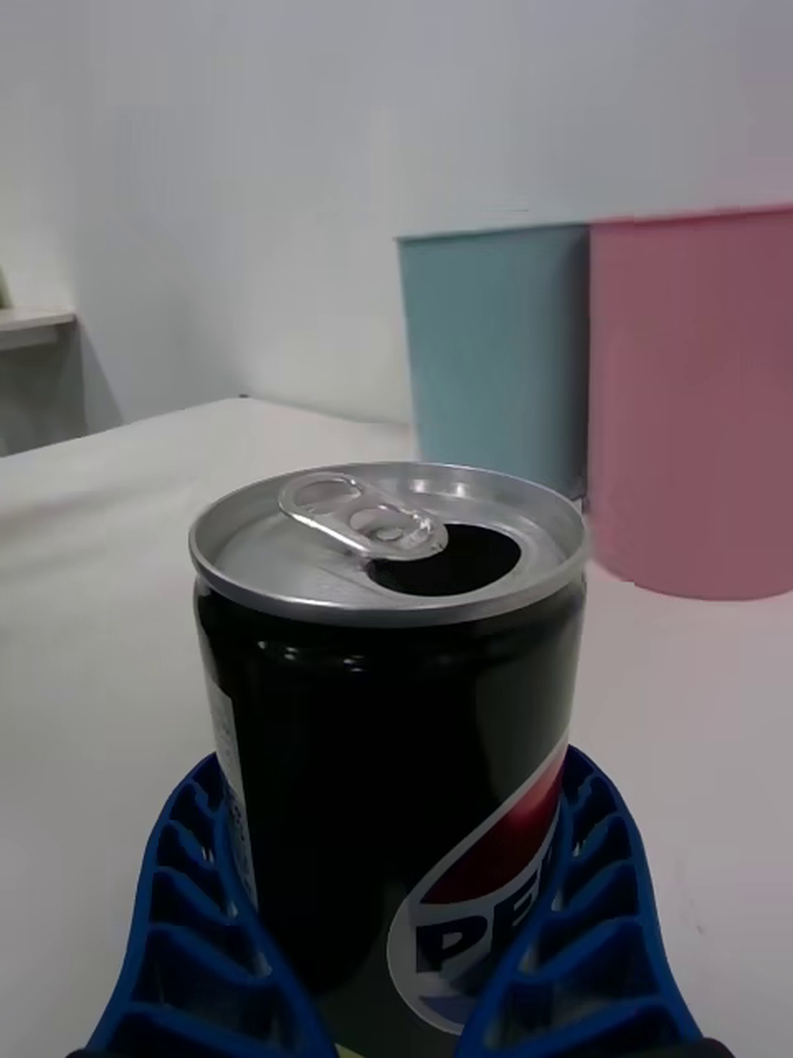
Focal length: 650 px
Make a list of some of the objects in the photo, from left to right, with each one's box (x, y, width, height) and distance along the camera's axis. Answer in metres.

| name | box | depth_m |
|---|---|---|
| light blue bin | [398, 225, 190, 274] | 0.444 |
| pink bin | [590, 210, 203, 390] | 0.352 |

